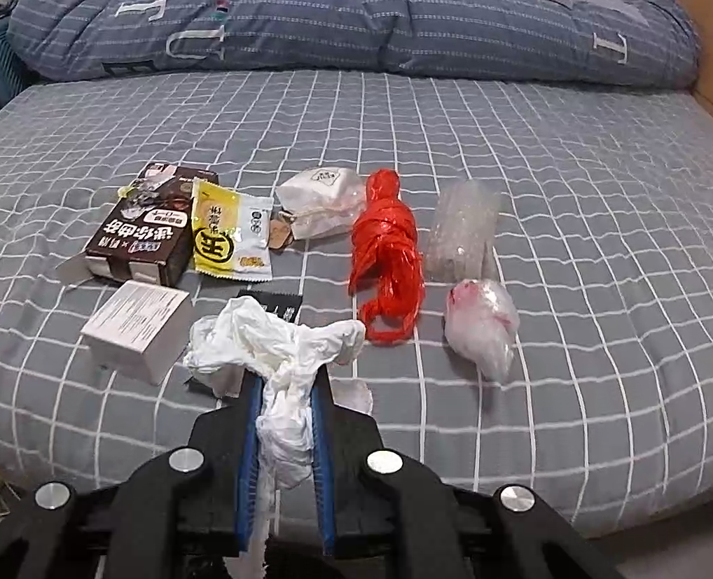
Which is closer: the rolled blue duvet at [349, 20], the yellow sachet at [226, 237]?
The yellow sachet, it seems.
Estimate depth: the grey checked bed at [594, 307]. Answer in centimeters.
It's 39.3 centimeters away.
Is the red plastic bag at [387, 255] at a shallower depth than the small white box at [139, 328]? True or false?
false
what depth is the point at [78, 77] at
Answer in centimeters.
It's 87.5 centimeters away.
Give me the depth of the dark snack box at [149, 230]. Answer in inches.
Roughly 14.8 inches.
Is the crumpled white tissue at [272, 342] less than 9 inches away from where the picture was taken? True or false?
true
